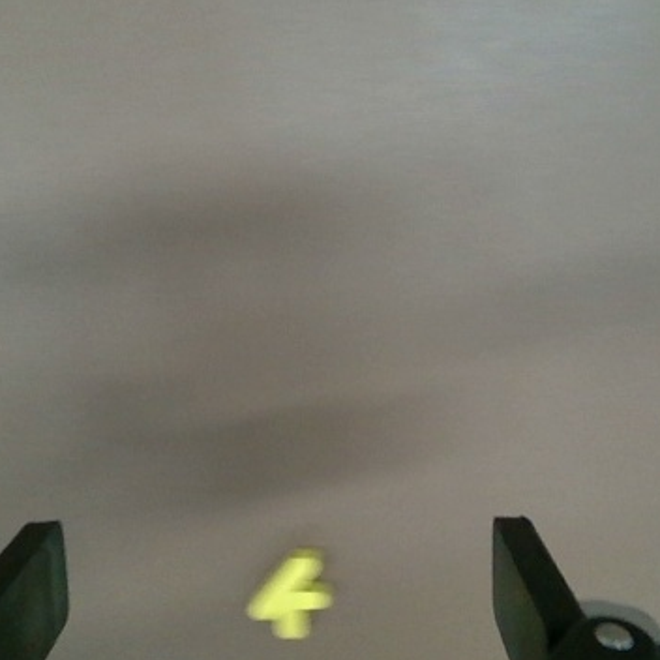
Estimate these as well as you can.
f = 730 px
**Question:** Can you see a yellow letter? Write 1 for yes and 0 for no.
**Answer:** 1

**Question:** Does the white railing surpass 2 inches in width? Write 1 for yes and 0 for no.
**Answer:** Not in the image

